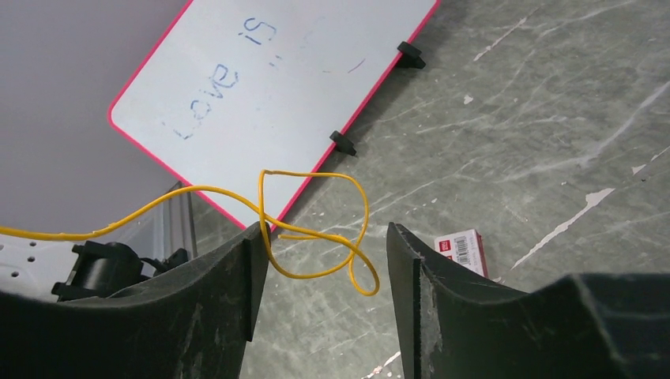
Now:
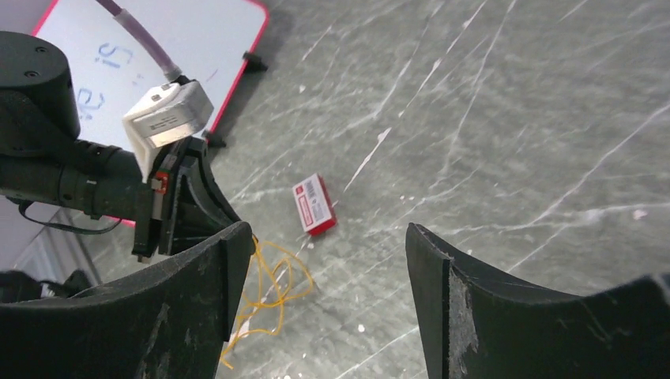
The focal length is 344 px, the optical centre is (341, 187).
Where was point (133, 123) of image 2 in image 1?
moved
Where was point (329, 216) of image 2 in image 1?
hidden
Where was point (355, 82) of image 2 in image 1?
[555, 103]
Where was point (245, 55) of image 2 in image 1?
[401, 46]
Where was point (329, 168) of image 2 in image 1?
[494, 224]
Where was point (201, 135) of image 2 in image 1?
[331, 136]
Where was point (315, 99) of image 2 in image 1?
[486, 117]
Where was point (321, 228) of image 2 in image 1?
hidden
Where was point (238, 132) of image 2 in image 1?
[372, 139]
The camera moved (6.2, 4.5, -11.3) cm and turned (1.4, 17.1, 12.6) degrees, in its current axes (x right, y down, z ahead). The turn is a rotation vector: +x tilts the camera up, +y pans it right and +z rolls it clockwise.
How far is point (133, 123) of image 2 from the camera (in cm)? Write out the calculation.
In image 1: it moved, so can't triangulate
Estimated depth ≈ 22.3 cm
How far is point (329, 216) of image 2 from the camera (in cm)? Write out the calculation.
In image 1: hidden, so can't triangulate
Estimated depth ≈ 39.7 cm
